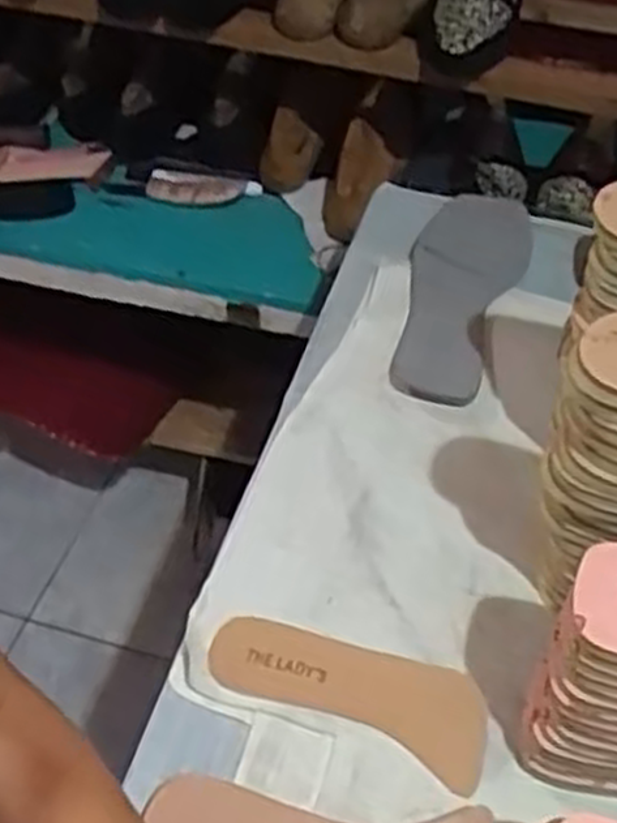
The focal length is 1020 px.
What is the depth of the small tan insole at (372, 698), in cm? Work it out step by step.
Edge pixels: (218, 628), (484, 751)
Actual size ≈ 15.8 cm
Size in the image = √((484 − 218)² + (751 − 628)²) = 293 px
Depth = focal length × actual size ÷ size in the image = 1020 × 15.8 ÷ 293 = 55.0 cm
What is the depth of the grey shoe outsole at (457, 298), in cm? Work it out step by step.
Edge pixels: (495, 198), (415, 398)
Actual size ≈ 16.1 cm
Size in the image = √((495 − 415)² + (398 − 198)²) = 215 px
Depth = focal length × actual size ÷ size in the image = 1020 × 16.1 ÷ 215 = 76.4 cm
